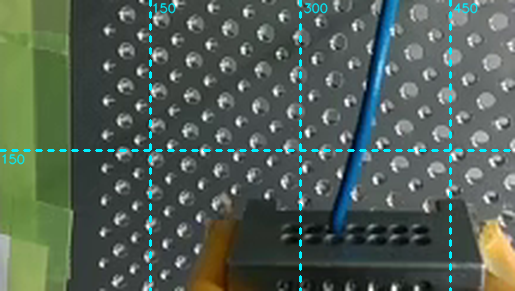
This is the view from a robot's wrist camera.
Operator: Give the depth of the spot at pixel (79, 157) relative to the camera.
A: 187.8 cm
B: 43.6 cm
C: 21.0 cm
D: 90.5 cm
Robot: B: 43.6 cm
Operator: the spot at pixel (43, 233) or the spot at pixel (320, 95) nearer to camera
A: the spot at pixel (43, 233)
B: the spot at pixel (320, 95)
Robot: B: the spot at pixel (320, 95)
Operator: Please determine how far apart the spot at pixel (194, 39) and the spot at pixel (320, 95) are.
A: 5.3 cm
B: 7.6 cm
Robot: B: 7.6 cm
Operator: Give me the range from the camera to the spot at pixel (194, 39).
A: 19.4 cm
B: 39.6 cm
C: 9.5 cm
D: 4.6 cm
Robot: B: 39.6 cm
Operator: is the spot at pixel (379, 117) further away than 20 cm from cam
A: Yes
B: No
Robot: A: Yes
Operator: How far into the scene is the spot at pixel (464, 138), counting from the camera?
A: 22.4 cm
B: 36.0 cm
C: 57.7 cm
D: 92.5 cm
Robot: B: 36.0 cm
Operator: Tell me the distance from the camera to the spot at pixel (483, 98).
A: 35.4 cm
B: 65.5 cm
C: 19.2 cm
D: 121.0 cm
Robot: A: 35.4 cm
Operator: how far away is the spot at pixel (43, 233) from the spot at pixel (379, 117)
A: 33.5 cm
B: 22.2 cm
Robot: B: 22.2 cm
